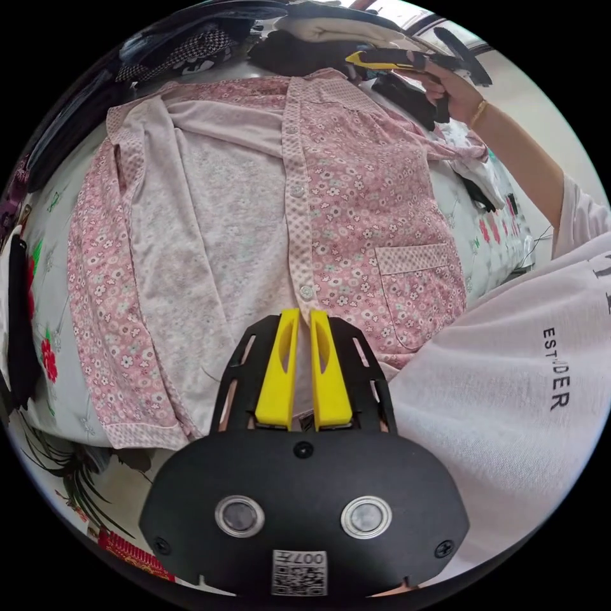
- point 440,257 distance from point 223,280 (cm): 27
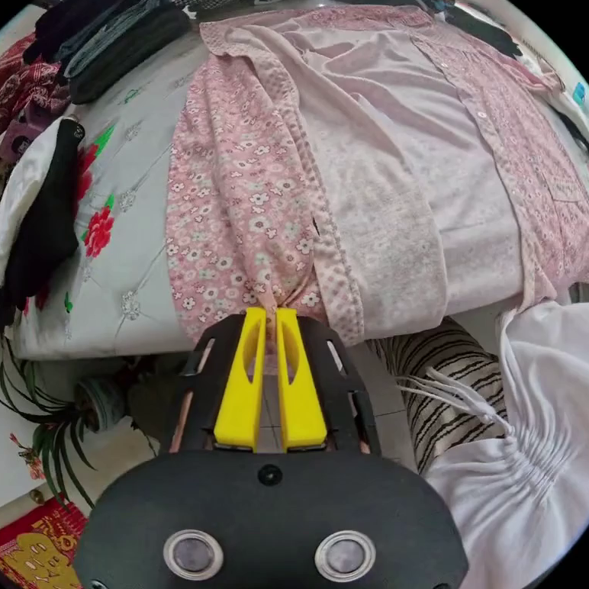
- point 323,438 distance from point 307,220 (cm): 12
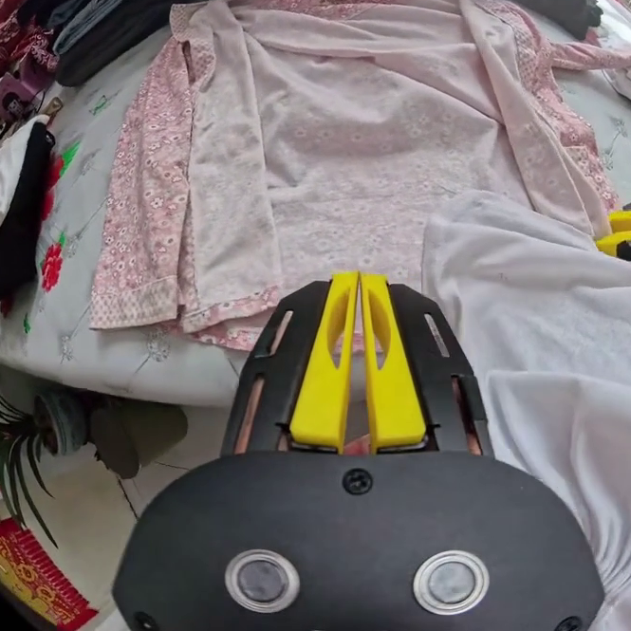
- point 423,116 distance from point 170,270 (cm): 25
